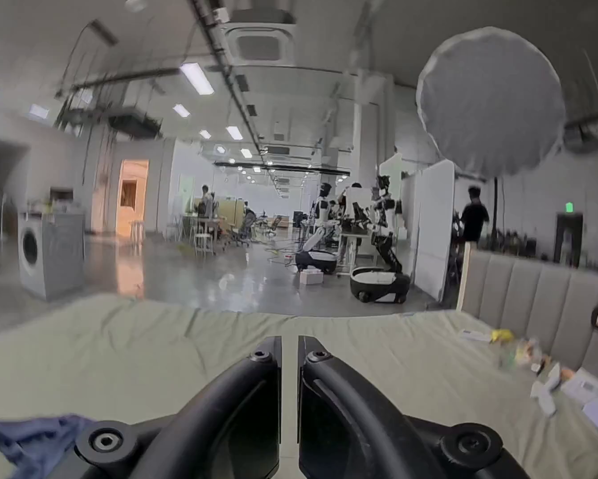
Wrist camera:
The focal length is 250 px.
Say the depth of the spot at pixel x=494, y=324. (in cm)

Roughly 92.7 centimetres from the viewpoint.

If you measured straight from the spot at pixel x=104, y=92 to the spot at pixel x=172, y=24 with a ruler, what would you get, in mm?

Best guess: 3074 millimetres.

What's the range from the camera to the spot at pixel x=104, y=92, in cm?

It's about 491.6 centimetres away.

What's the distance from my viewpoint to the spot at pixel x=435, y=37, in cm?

360.7 centimetres.

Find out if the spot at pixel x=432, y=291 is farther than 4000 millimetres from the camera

no

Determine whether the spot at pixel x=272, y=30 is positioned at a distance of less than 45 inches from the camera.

no

